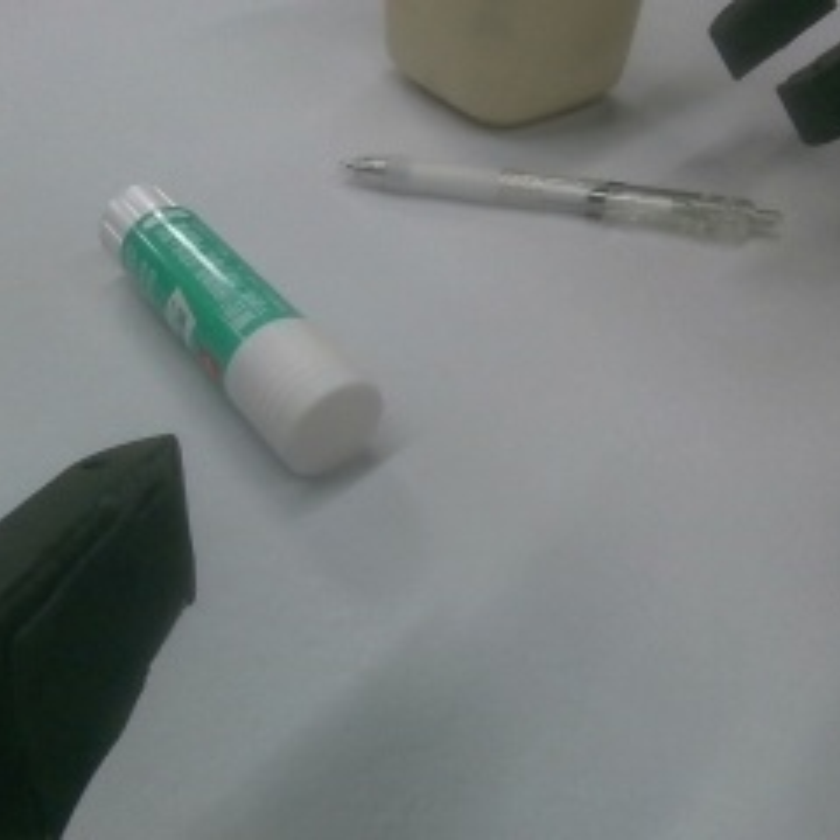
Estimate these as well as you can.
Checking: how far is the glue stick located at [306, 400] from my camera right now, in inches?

6.2 inches

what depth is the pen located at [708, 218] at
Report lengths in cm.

26.2 centimetres

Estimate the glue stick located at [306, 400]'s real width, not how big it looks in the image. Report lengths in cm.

2.3 centimetres

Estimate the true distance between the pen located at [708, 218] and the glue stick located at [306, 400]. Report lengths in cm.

17.2 centimetres

